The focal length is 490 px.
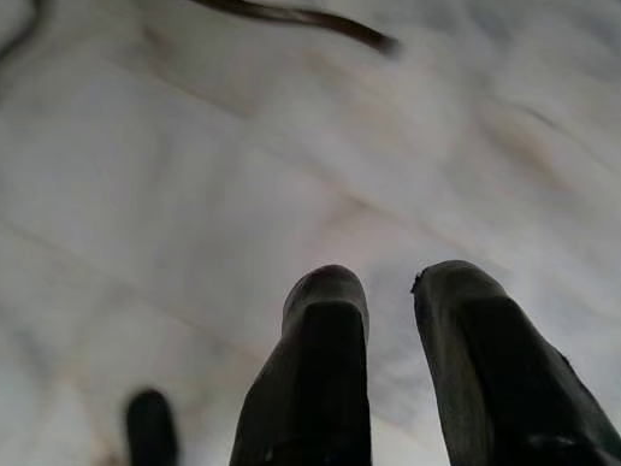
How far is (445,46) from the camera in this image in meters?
0.73

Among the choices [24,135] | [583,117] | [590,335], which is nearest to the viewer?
[590,335]

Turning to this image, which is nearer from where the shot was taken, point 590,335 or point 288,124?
point 590,335

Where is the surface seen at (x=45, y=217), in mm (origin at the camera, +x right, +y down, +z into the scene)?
(-427, -25, 785)

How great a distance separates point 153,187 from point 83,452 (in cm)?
39.6

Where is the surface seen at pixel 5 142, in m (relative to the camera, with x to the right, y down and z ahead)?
(-0.506, -0.149, 0.810)

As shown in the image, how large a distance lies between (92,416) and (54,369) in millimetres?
93

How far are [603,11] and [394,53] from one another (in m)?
0.33

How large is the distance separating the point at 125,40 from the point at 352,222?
489 mm

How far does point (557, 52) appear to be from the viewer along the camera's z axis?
723 mm

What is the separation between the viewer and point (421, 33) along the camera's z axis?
28.92 inches

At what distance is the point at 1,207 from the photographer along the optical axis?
797 mm

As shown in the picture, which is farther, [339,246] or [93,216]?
[93,216]

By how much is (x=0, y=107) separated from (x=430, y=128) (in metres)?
0.70

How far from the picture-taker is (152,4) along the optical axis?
0.81 meters

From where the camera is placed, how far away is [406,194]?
0.67m

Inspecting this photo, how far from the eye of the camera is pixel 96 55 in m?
0.81

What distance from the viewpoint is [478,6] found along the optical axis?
0.74m

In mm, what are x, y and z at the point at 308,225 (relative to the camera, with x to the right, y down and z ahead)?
(-4, -10, 691)

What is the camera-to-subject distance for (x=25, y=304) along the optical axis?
0.76 metres

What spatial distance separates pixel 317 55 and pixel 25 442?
71.4 cm

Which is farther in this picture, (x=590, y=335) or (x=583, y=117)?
(x=583, y=117)

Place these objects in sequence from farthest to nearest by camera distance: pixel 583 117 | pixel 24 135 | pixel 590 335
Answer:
pixel 24 135, pixel 583 117, pixel 590 335
